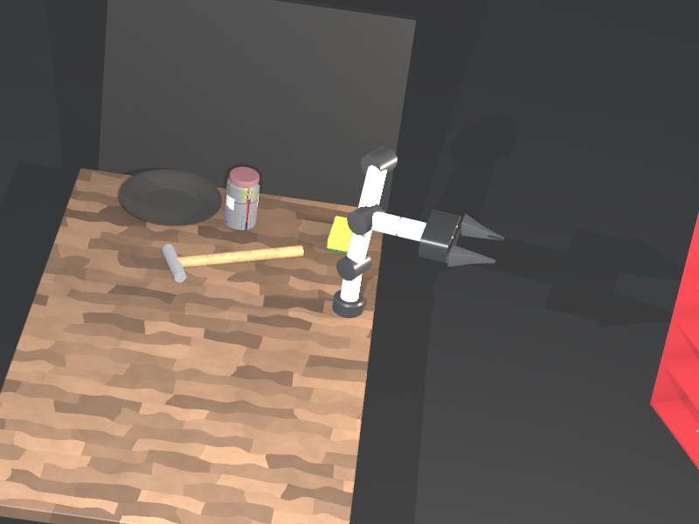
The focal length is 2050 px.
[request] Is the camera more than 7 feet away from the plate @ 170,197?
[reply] yep
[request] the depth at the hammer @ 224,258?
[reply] 14.8 feet
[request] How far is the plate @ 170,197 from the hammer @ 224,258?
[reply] 0.9 feet
